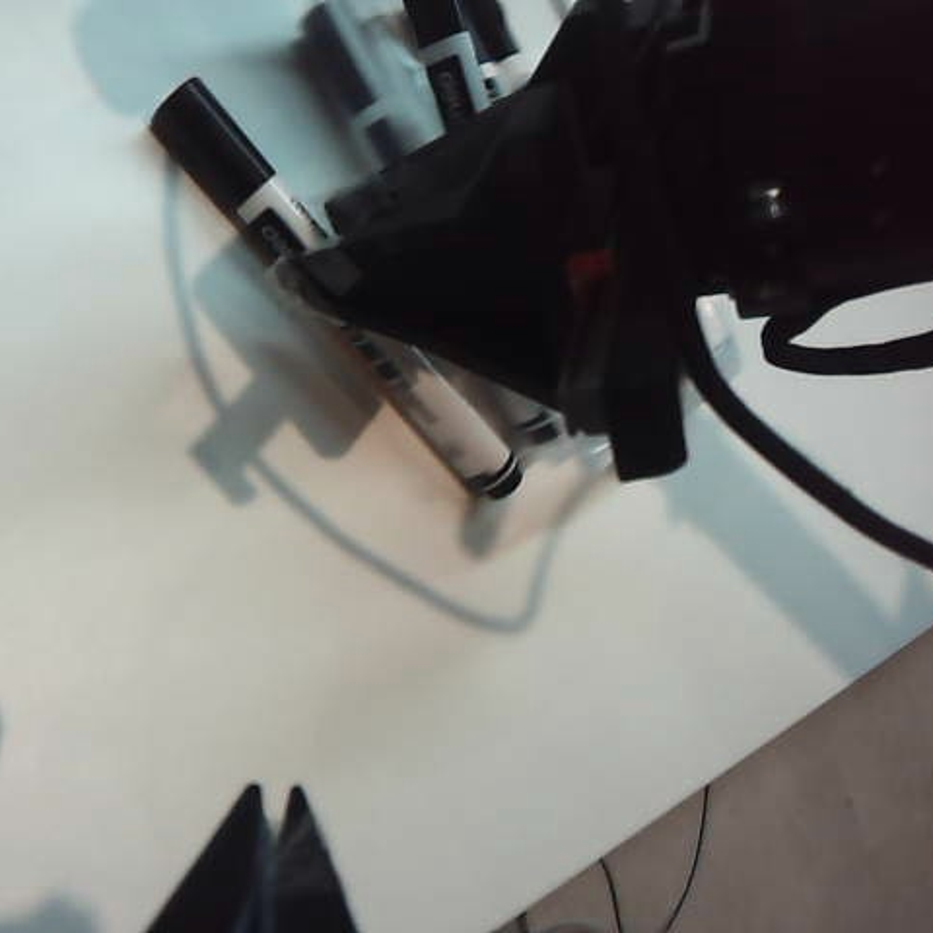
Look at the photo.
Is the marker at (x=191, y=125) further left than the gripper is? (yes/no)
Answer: Yes.
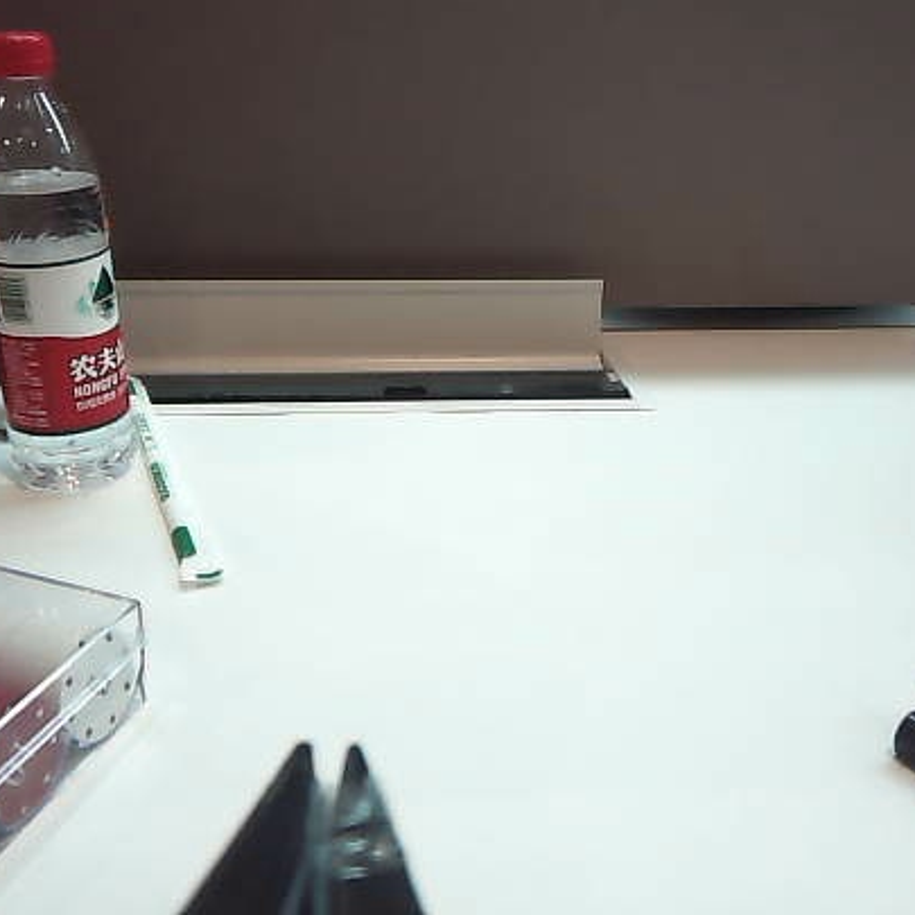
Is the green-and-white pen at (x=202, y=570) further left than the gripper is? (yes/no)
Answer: Yes.
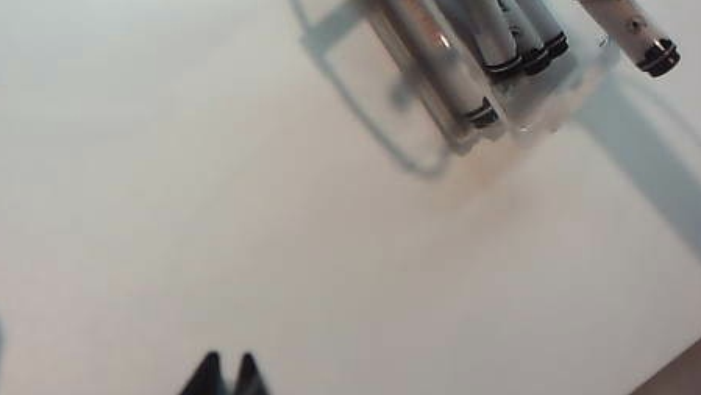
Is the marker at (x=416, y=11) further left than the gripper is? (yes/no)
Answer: No.
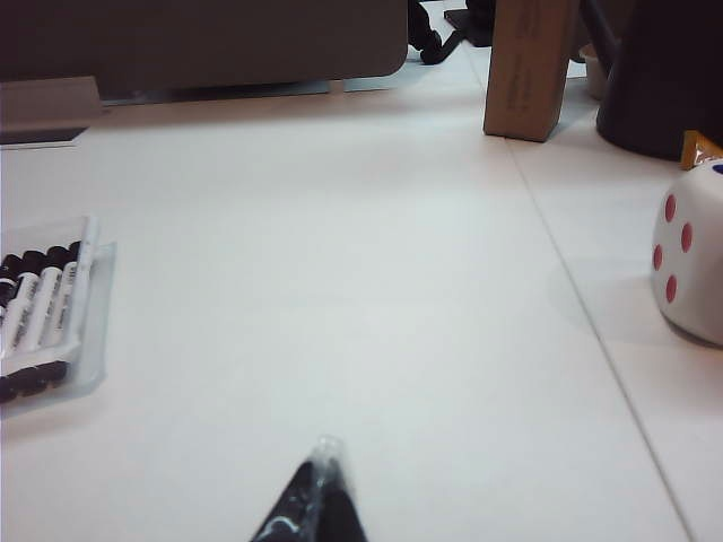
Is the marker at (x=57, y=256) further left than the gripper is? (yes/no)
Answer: Yes.
